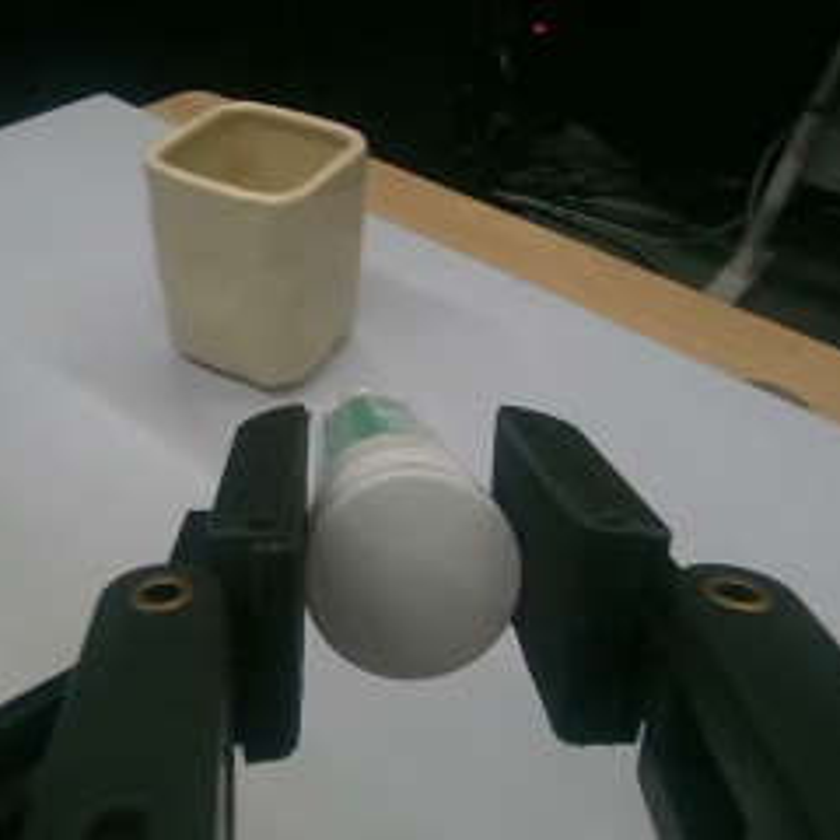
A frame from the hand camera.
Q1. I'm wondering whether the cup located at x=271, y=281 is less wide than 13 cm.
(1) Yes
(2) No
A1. 1

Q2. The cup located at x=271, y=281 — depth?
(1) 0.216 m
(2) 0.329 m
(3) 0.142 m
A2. 2

